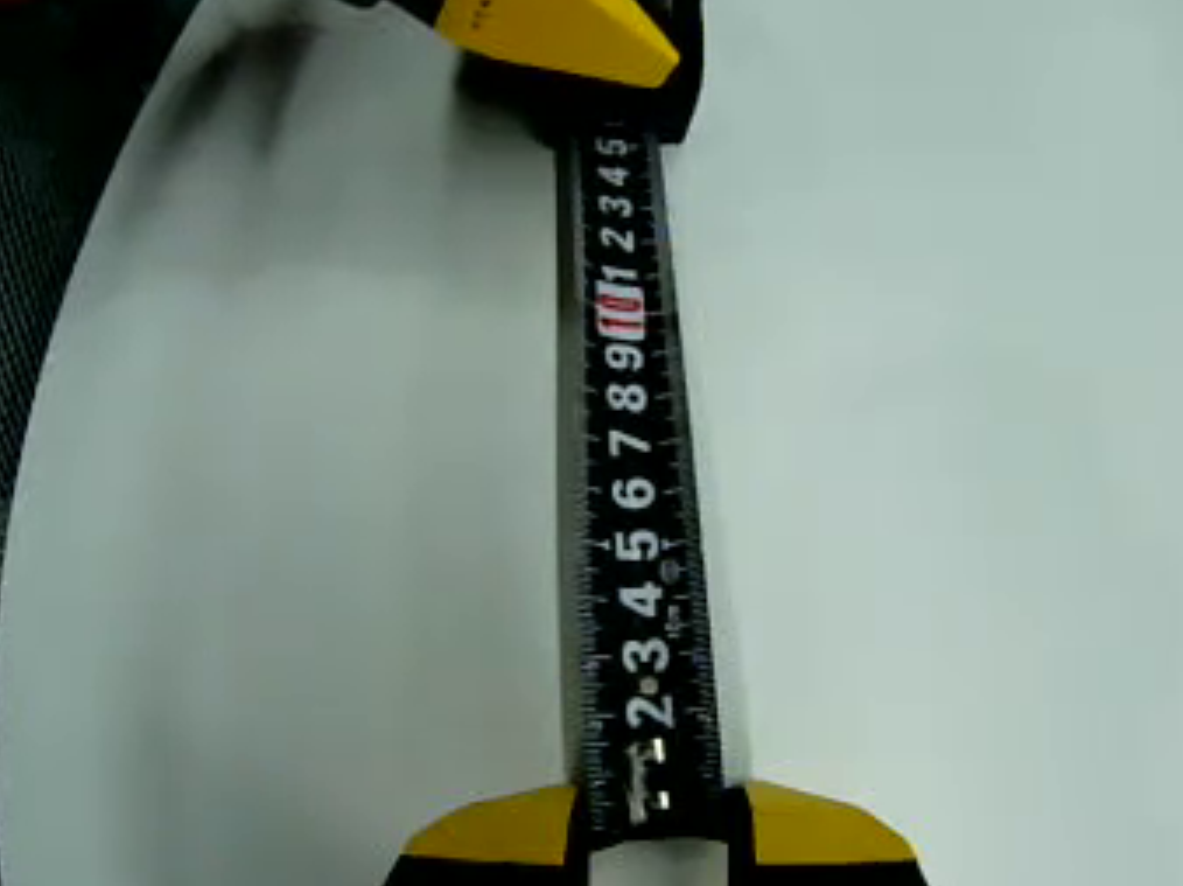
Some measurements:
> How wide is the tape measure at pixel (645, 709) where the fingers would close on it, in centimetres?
2.1 cm
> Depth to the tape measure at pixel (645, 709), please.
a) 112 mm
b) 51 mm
a) 112 mm
